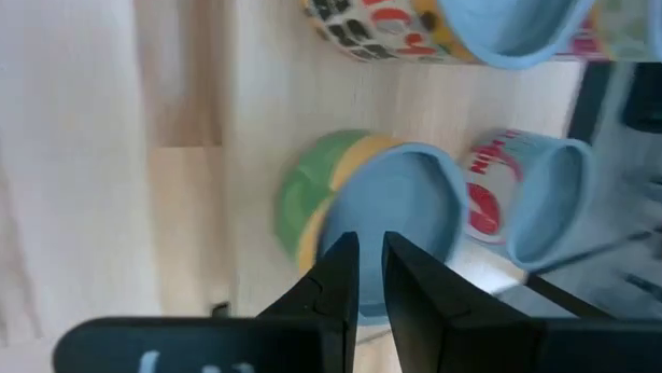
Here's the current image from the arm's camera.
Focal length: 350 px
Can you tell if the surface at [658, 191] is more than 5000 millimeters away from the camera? No
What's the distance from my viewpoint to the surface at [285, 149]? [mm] 120 millimeters
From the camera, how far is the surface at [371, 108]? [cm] 13.1 centimeters
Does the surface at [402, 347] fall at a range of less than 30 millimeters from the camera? No
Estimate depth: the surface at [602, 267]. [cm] 246.9 centimeters
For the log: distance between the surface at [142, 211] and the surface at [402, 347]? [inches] 4.5 inches
